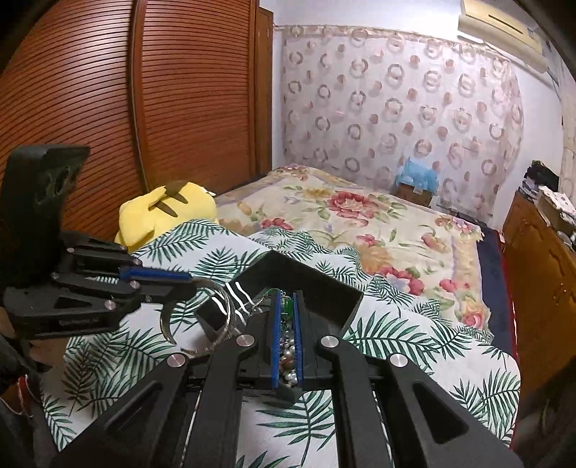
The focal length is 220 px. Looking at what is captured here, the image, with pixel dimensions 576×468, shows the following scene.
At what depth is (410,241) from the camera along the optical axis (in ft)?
2.86

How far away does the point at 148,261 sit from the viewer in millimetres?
343

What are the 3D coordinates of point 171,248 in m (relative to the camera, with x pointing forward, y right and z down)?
(0.373, -0.214, 0.010)

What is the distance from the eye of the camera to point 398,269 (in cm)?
71.3

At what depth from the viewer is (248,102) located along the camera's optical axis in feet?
3.56

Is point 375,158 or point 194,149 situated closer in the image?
point 194,149

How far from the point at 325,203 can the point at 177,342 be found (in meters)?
1.00

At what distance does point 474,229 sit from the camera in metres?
0.93

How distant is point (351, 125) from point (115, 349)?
82.05 inches

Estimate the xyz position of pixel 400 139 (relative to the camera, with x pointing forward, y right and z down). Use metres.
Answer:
(1.565, 0.972, -0.878)

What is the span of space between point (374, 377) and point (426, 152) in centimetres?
200.7

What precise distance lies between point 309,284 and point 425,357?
0.17 meters

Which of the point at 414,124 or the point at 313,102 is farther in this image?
the point at 313,102

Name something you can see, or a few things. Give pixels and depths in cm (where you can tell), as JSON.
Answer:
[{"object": "box", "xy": [324, 292], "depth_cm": 25.0}, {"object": "small black block", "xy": [212, 317], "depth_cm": 21.7}, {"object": "thin green-bead strand", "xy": [286, 306]}]

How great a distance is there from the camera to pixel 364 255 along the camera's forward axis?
771 mm

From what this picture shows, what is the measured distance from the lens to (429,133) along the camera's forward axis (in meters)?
1.40

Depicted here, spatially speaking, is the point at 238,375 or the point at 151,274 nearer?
the point at 238,375

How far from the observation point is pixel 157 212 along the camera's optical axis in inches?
24.27
